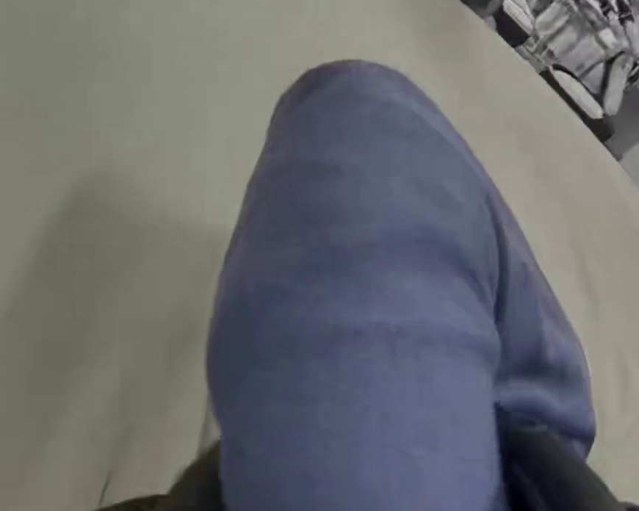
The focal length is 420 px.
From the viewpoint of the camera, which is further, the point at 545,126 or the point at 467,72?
the point at 545,126

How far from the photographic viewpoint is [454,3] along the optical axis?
69.1 cm

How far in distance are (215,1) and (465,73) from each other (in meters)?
0.333

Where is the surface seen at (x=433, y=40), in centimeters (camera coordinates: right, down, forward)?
(13.6, -27.2, 46.5)

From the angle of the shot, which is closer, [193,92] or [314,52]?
[193,92]

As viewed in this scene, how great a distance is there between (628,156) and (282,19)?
11.410 ft

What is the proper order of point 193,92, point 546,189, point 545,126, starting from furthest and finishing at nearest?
point 545,126 → point 546,189 → point 193,92

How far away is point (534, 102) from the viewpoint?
0.614m

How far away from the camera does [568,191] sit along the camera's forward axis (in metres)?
0.463

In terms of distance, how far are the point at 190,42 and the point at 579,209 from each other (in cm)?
46.9

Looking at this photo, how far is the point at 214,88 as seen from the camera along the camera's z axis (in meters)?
0.214

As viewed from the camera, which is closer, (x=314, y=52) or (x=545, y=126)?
(x=314, y=52)

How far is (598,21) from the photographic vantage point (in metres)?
2.487

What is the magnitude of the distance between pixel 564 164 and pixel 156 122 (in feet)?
1.797

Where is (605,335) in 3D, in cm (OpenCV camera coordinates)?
(26.1, 8.0, 32.2)

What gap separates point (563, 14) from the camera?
2937 millimetres

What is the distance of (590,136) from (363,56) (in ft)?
2.569

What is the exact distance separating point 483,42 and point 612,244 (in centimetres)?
42.2

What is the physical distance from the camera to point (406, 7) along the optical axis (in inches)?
18.84

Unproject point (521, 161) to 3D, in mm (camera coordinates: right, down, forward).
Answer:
(220, -103, 412)

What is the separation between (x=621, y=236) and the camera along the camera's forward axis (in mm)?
525

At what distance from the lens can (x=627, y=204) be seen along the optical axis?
0.690 m

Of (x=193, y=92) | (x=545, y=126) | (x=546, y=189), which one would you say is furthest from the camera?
(x=545, y=126)
